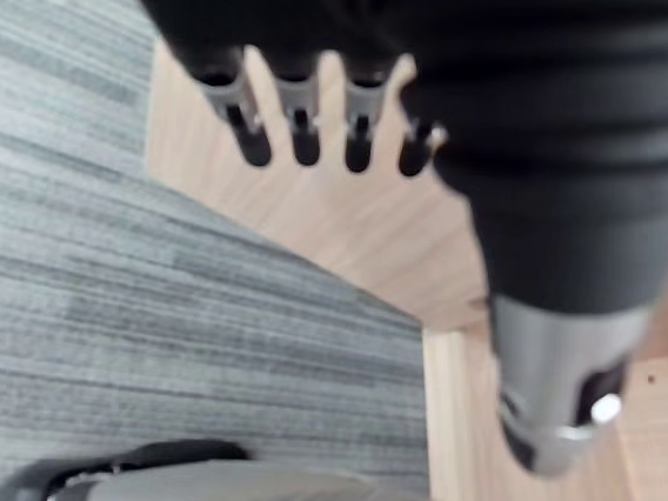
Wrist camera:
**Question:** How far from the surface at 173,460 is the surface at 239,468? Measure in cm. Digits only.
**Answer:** 19.6

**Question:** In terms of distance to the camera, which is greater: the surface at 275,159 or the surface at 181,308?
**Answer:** surface at 181,308

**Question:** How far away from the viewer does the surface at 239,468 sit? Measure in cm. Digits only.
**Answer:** 19.8

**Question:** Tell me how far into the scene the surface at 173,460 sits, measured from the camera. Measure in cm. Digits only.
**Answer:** 34.7

